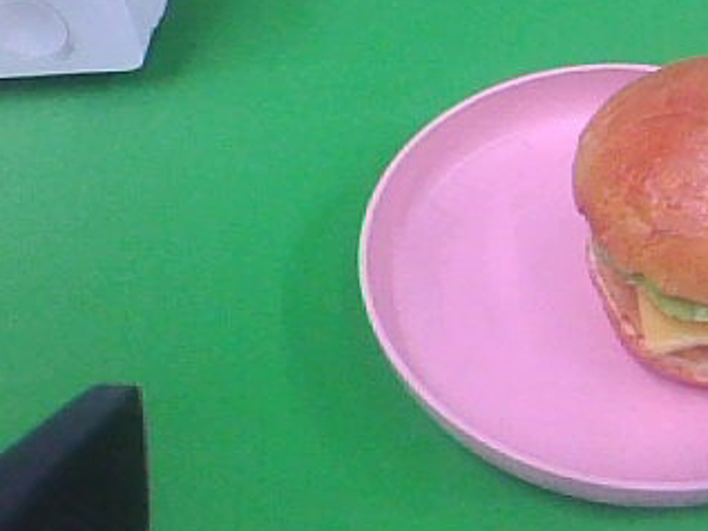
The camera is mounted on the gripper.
So how far is the pink plate seen at (467, 268) from pixel (354, 440) (mm)?
86 millimeters
So how far is pixel (552, 59) from pixel (492, 516) (mm)?
238 millimeters
So how far is pixel (311, 462) from pixel (481, 507) (mm)?
62 millimeters
So how far is pixel (224, 297) from pixel (483, 427) (mm)?
121 millimeters
From the camera, how far is the pink plate seen at (467, 268) (mm)?
447 millimeters
So how far away from us is pixel (552, 59) in this picture (mm)?
525 millimeters
What depth would a depth sensor at the camera report for pixel (483, 427) (mm)?
400 millimeters
is pixel (311, 462) closer than 170 millimeters to the camera
No
